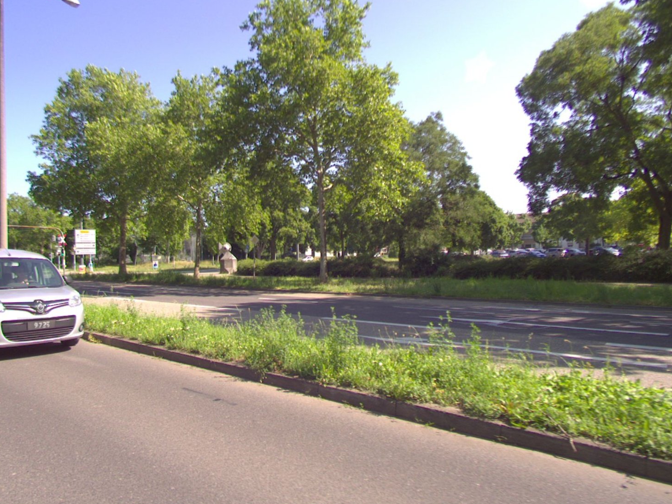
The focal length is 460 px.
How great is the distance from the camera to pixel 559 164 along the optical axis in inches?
853

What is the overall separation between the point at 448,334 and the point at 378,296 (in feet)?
33.2

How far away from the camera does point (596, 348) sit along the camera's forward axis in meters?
7.73

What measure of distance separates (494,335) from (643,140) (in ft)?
85.6

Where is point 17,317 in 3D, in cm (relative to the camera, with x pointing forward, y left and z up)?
(754, 554, -111)

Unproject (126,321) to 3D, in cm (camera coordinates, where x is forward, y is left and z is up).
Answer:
(889, 420, -136)

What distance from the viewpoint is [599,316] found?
481 inches

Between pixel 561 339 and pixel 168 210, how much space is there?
108ft

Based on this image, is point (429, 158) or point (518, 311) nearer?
point (518, 311)

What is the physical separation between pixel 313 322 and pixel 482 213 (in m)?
25.2

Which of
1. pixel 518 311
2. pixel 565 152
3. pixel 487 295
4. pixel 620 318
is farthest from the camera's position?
pixel 565 152

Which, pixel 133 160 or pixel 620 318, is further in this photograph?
pixel 133 160

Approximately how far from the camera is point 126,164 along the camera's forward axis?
96.7 ft

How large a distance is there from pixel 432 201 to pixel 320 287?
1167 centimetres

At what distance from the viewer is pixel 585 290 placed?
16173 millimetres

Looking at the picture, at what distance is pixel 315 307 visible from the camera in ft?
47.8

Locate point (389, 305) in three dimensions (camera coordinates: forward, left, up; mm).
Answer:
(15824, -1787, -1759)

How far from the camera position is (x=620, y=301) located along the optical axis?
48.9 ft

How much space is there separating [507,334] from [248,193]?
23.3 metres

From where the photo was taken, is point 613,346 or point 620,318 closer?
point 613,346

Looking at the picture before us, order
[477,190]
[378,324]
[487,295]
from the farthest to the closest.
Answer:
[477,190]
[487,295]
[378,324]

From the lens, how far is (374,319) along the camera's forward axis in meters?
11.7

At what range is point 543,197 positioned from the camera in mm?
22705
